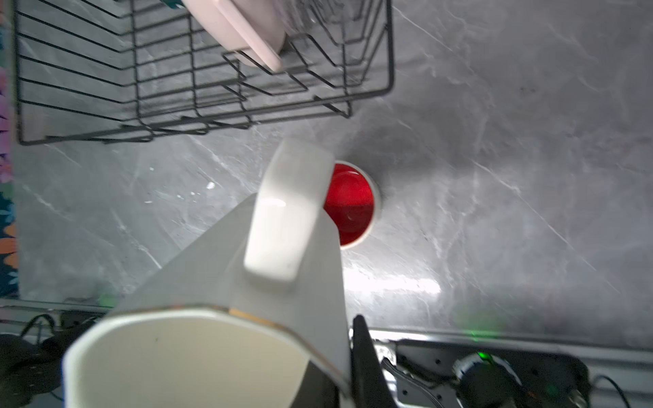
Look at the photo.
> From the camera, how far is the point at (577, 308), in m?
That's 0.252 m.
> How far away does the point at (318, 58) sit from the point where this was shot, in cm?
The point at (318, 58) sits about 31.0 cm away.
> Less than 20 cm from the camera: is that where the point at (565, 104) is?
Nope.
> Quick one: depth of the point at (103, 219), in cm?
40.8 cm, roughly.
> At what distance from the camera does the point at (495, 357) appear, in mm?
The point at (495, 357) sits about 261 mm away.
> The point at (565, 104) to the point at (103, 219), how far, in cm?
I'd say 70.2 cm.
